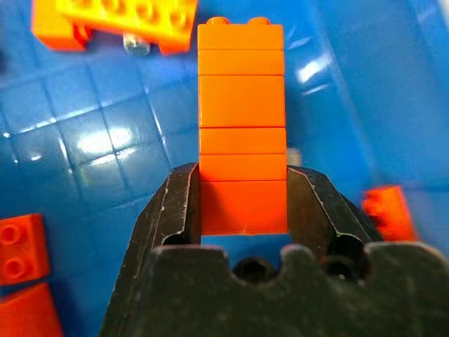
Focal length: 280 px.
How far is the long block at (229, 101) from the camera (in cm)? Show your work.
Physical size ≈ 3.2 cm
Opposite edges: (199, 101), (284, 101)
Size in the image = 284 - 199 = 85 px
Depth = focal length * physical size / size in the image = 280 * 3.2 / 85 = 10.5 cm
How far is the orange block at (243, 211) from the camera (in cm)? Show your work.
Physical size ≈ 1.9 cm
Opposite edges: (243, 182), (244, 234)
Size in the image = sqrt((244 - 243)^2 + (234 - 182)^2) = 52 px
Depth = focal length * physical size / size in the image = 280 * 1.9 / 52 = 10.2 cm
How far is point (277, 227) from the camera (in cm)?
9.9
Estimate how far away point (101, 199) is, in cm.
13.4
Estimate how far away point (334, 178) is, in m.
0.134
